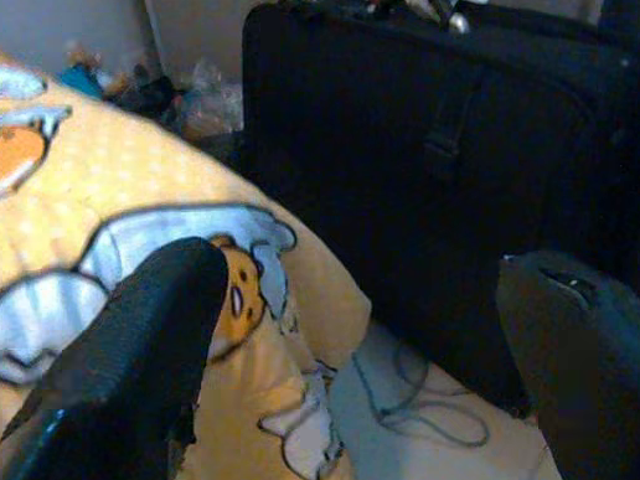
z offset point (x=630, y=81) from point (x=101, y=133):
7.8 centimeters
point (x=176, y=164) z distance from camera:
47.1 centimeters
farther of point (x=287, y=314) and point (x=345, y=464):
point (x=345, y=464)
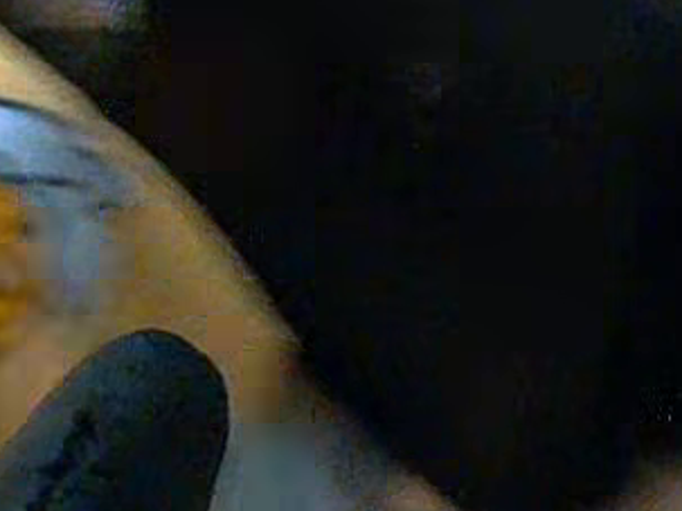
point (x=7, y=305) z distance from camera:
53.4 centimeters
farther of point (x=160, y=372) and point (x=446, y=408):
point (x=446, y=408)
